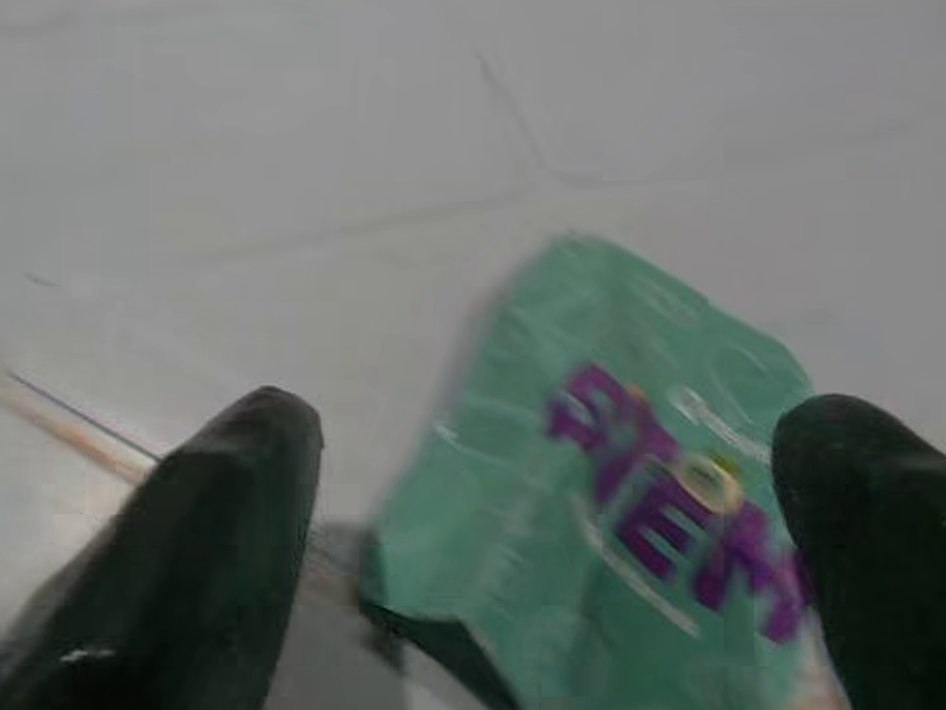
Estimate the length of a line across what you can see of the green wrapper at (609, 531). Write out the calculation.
Physical size ≈ 6.6 cm
Endpoints: (425, 432), (803, 636)
Size in pixels = √((803 − 425)² + (636 − 432)²) = 430 px
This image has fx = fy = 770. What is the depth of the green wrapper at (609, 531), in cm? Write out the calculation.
Depth = focal length × physical size ÷ size in pixels = 770 × 6.6 ÷ 430 = 11.8 cm
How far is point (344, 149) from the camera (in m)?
0.179
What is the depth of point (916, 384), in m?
0.147
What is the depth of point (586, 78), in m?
0.209
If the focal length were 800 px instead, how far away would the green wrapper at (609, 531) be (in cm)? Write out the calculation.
Depth = focal length × physical size ÷ size in pixels = 800 × 6.6 ÷ 430 = 12.3 cm
